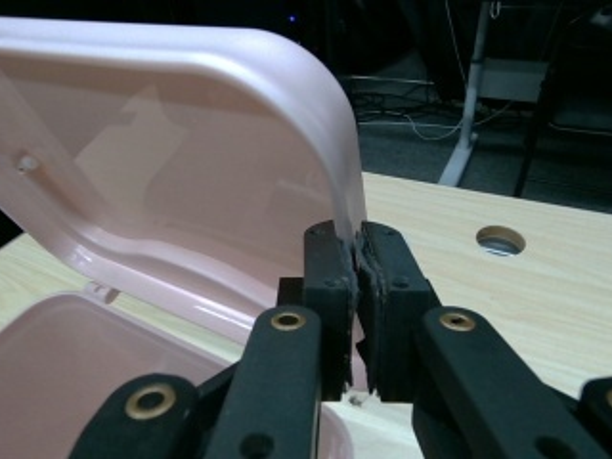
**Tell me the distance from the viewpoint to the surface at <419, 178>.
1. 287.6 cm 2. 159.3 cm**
2

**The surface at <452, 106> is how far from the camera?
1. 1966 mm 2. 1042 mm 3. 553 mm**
1

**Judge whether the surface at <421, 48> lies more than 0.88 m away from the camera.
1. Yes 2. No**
1

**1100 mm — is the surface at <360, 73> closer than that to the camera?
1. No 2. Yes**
1

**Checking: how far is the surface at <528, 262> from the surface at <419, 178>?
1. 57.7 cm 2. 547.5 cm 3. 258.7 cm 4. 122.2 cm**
4

